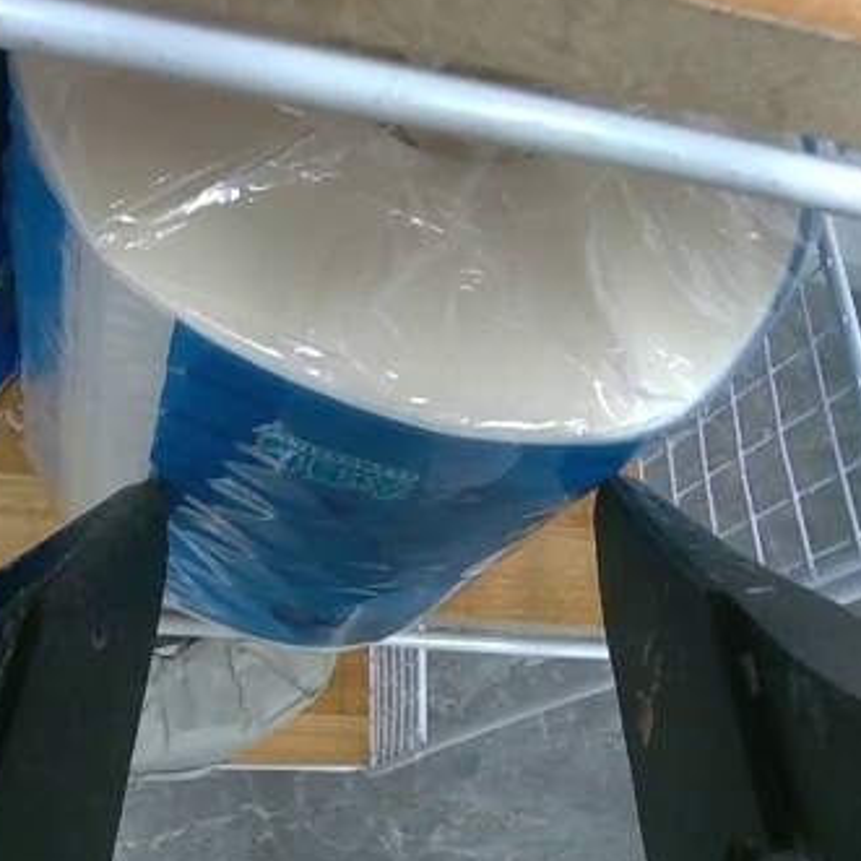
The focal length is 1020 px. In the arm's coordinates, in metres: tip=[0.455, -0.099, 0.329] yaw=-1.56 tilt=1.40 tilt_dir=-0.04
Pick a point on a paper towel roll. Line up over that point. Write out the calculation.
Paper towel roll: at (381, 347)
Spot straight below the gripper: (380, 505)
Gap right in the picture ≈ -0.014 m
Gap up in the picture ≈ -0.006 m (as if seen from straight overhead; perspective puts the point's pixel above the landing spot)
Picture right, in the arm's axes = (cos(yaw), sin(yaw)) = (cos(-1.56), sin(-1.56)) = (0.011, -1.000)
Picture up, in the arm's axes = (-sin(yaw), cos(yaw)) = (1.000, 0.011)
Move = gap right × picture right + gap up × picture up = -0.014 × (0.011, -1.000) + (-0.006) × (1.000, 0.011) = (-0.006, 0.014) m
Target = tip + move = (0.455, -0.099) + (-0.006, 0.014) = (0.449, -0.085) m
Distance to move = √((-0.006)² + 0.014²) = 0.015 m
Lined up already (within 0.02 m)? 0.015 < 0.02, so yes
